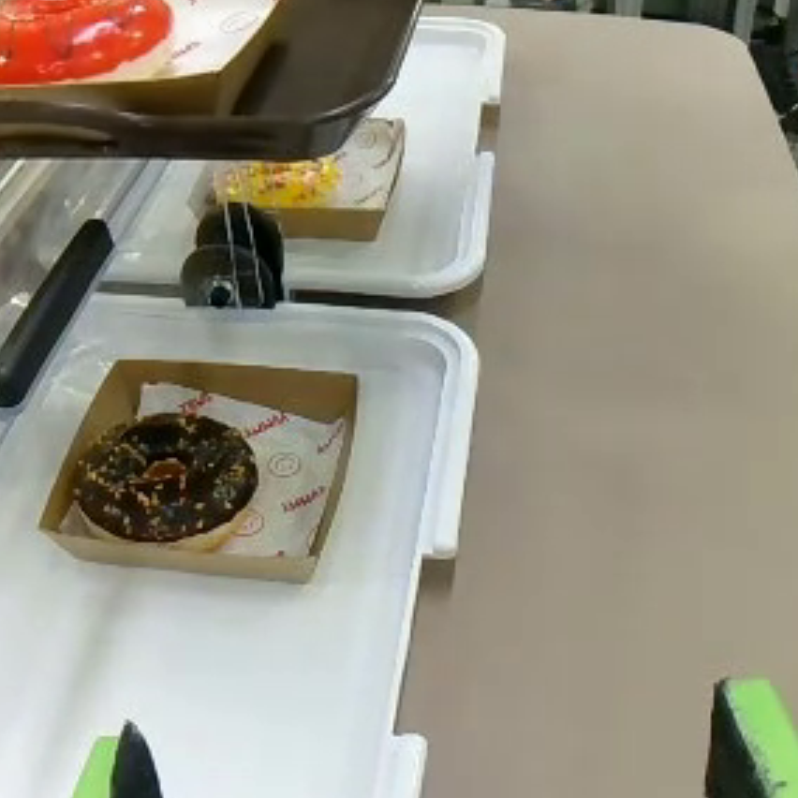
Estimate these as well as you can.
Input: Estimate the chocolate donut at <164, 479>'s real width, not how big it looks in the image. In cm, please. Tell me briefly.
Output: The chocolate donut at <164, 479>: about 9.6 cm.
